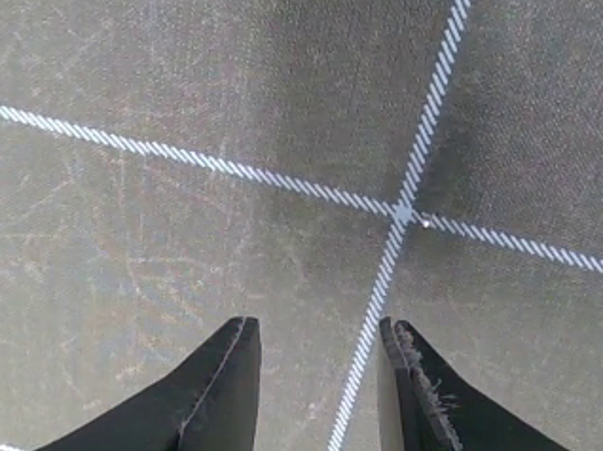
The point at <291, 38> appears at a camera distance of 14 cm.
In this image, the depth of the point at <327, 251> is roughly 16 cm.
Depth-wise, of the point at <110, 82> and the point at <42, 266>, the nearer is the point at <110, 82>.
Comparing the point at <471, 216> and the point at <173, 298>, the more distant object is the point at <173, 298>.
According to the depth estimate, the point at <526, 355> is 16 cm from the camera.
